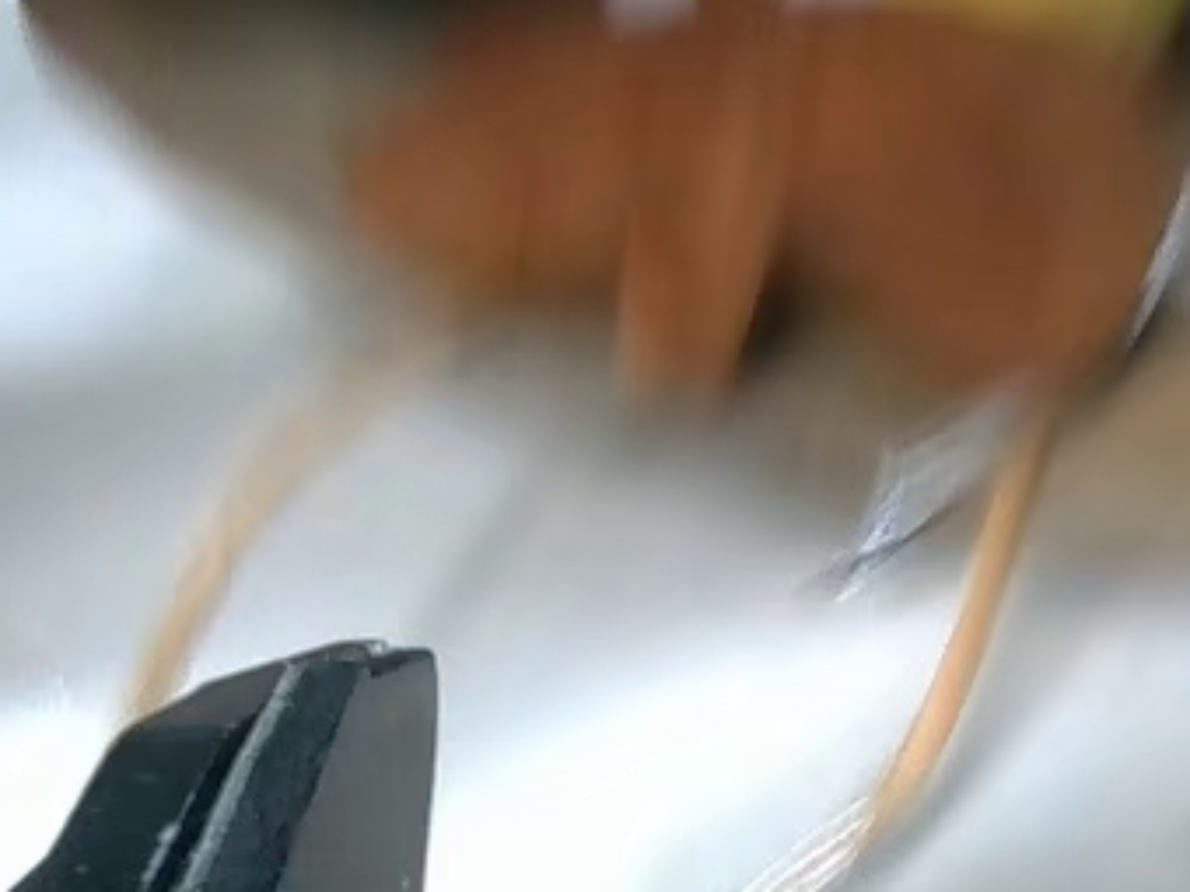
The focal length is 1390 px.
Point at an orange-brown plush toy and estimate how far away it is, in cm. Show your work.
Position in the image: (561, 187)
Opposite edges: (378, 128), (1151, 258)
Span in pixels = √((1151 - 378)² + (258 - 128)²) = 784 px
Physical span ≈ 9.2 cm
Distance = focal length × physical span / span in pixels = 1390 × 9.2 / 784 = 16.3 cm
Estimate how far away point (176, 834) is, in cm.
6.7
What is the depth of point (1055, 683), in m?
0.16
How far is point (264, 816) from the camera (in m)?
0.07
